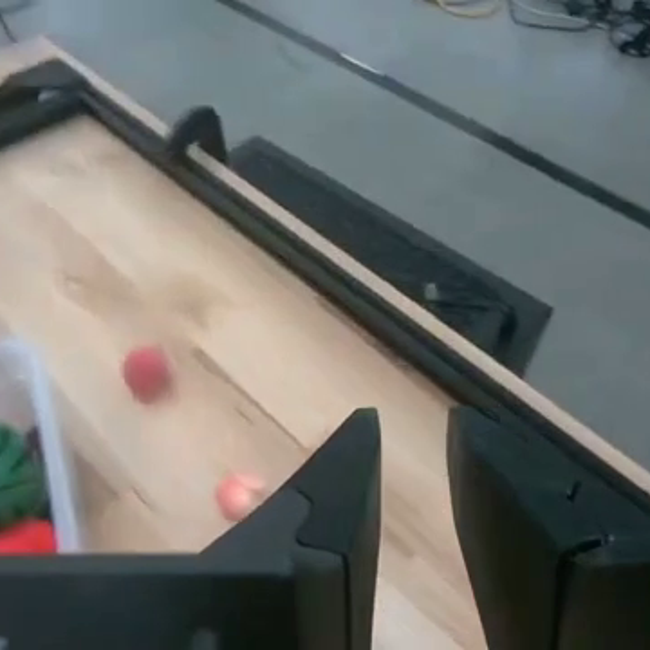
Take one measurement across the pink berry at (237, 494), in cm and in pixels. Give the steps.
True size ≈ 2.6 cm
Edge pixels: (220, 509), (256, 479)
Size in the image = √((256 - 220)² + (509 - 479)²) = 47 px
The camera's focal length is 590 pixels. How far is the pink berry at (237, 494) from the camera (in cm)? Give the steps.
Depth = focal length · true size / size in the image = 590 · 2.6 / 47 = 32.6 cm
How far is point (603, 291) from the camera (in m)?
1.623
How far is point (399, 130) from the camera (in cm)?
206.4
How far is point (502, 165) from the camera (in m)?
1.961
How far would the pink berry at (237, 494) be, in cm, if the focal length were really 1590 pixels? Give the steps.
Depth = focal length · true size / size in the image = 1590 · 2.6 / 47 = 88.0 cm
